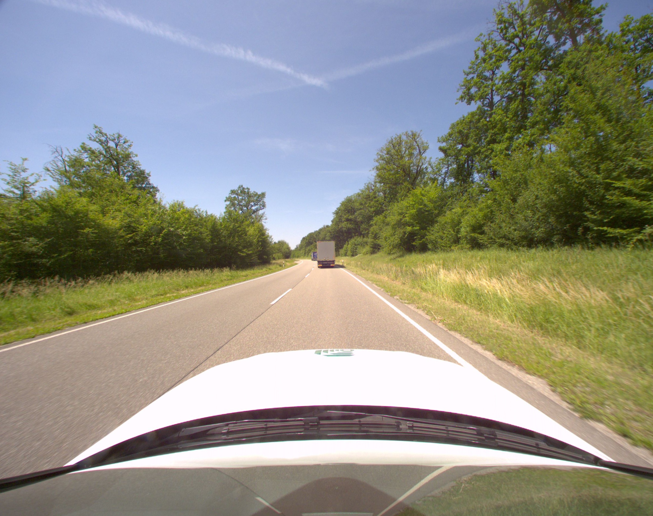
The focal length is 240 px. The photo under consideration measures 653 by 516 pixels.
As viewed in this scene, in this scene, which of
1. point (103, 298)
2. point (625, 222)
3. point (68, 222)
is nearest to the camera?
point (625, 222)

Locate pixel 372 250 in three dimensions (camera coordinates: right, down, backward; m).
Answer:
(8.28, -1.20, -48.29)

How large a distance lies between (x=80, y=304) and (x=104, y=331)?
15.7 ft

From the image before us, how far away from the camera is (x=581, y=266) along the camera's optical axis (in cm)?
706

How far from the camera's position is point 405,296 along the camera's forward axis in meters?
9.25

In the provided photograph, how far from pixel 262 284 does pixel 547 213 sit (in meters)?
14.6

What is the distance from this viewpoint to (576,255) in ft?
26.7

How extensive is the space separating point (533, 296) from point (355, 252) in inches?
2361

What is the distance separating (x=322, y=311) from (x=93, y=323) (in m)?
5.85

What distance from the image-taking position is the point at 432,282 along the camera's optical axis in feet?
35.4

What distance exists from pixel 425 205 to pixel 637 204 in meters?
18.0

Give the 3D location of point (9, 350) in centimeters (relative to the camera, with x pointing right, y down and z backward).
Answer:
(-574, 165, -437)

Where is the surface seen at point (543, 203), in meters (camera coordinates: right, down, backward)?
(9.37, -2.31, -10.80)

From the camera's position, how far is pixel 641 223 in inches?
313

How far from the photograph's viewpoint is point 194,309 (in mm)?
7666

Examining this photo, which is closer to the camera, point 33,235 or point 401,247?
point 33,235

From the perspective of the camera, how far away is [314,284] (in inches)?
567

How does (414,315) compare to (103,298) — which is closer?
(414,315)

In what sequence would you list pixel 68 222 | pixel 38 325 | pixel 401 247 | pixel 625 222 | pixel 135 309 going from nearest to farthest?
pixel 38 325 < pixel 135 309 < pixel 625 222 < pixel 68 222 < pixel 401 247

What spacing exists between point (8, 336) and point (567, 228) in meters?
17.0

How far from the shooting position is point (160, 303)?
8.73 m

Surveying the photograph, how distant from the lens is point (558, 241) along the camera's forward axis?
389 inches
